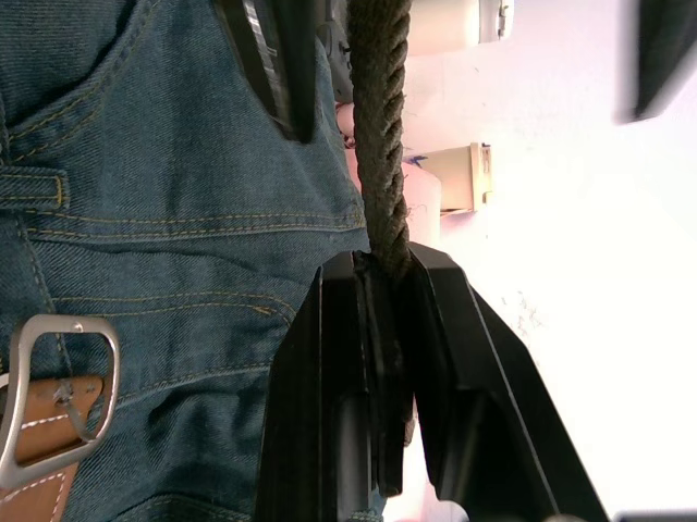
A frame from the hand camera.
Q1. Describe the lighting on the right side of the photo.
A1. Very bright and overexposed

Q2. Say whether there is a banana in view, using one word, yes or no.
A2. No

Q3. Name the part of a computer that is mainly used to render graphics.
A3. The GPU (graphics card)

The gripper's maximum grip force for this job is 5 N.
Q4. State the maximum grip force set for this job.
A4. 5 N

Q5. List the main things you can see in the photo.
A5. Denim clothing, rope, belt buckle, black gripper

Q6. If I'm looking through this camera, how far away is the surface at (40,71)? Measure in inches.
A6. Its depth is about 4.7 inches.

